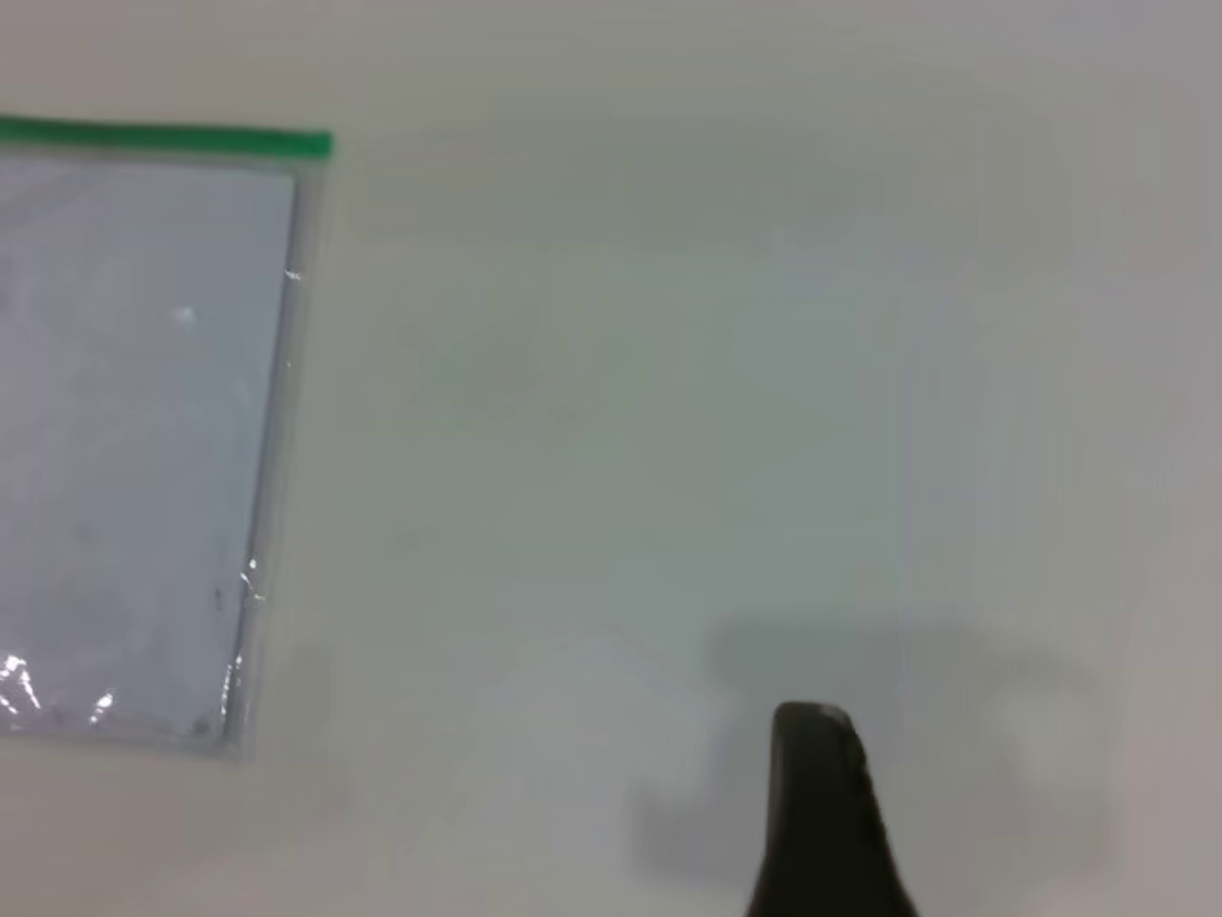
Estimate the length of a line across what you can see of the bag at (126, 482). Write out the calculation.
True size ~ 22.1 cm
Edge pixels: (110, 737), (148, 163)
Size in the image = sqrt((148 - 110)**2 + (737 - 163)**2) = 575 px
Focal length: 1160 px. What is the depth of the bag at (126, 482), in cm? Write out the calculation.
Distance = focal length * true size / size in the image = 1160 * 22.1 / 575 = 44.6 cm
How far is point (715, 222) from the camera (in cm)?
45.3
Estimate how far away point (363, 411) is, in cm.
44.0
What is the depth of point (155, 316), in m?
0.449
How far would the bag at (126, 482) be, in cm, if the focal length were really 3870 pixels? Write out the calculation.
Distance = focal length * true size / size in the image = 3870 * 22.1 / 575 = 148.7 cm
